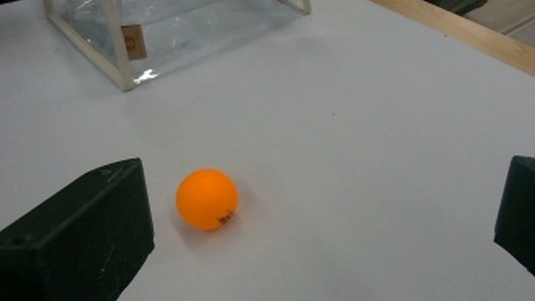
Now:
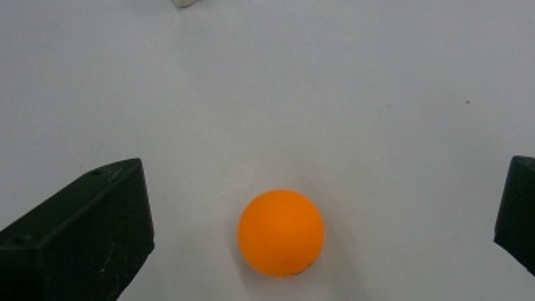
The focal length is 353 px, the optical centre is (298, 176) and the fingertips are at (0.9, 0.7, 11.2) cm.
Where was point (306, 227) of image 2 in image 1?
[222, 186]
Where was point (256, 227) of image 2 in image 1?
[187, 194]
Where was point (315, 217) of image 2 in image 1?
[229, 181]
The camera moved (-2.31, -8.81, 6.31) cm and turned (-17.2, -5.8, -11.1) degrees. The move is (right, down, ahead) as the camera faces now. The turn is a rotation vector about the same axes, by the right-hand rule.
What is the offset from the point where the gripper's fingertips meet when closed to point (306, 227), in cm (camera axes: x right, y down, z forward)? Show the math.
In image 1: (222, 186)
Lens distortion: small
Without the rotation = (222, 186) rotated by (17.2, 5.8, 11.1) degrees = (266, 67)
Parallax in y = 67 - 227 = -160 px
Pixels from centre = 67 - 176 = -109 px
Depth = (focal length * move down - pixels from centre * move ahead) / parallax = (353 * (-8.81) - (-109) * 6.31) / (-160) = (-3109.93 - (-687.79)) / (-160) = -2422.14 / (-160) = 15.1 cm
Right of the camera = (x - centre x) * depth / focal length = (306 - 298) * 15.1 / 353 = 0.3 cm
Down from the camera = (y - centre y) * depth / focal length = (227 - 176) * 15.1 / 353 = 2.2 cm
From the fingertips = (right, down, depth) - fingertips = (0.3, 2.2, 15.1) - (0.9, 0.7, 11.2) = (-0.6, 1.5, 3.9) cm
Between the fingers? no
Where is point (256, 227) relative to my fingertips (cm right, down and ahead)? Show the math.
In image 1: (187, 194)
Lens distortion: small
Without the rotation = (187, 194) rotated by (17.2, 5.8, 11.1) degrees = (231, 69)
Parallax in y = 69 - 227 = -158 px
Pixels from centre = 69 - 176 = -107 px
Depth = (focal length * move down - pixels from centre * move ahead) / parallax = (353 * (-8.81) - (-107) * 6.31) / (-158) = (-3109.93 - (-675.17)) / (-158) = -2434.76 / (-158) = 15.4 cm
Right of the camera = (x - centre x) * depth / focal length = (256 - 298) * 15.4 / 353 = -1.8 cm
Down from the camera = (y - centre y) * depth / focal length = (227 - 176) * 15.4 / 353 = 2.2 cm
From the fingertips = (right, down, depth) - fingertips = (-1.8, 2.2, 15.4) - (0.9, 0.7, 11.2) = (-2.7, 1.5, 4.2) cm
Between the fingers? no
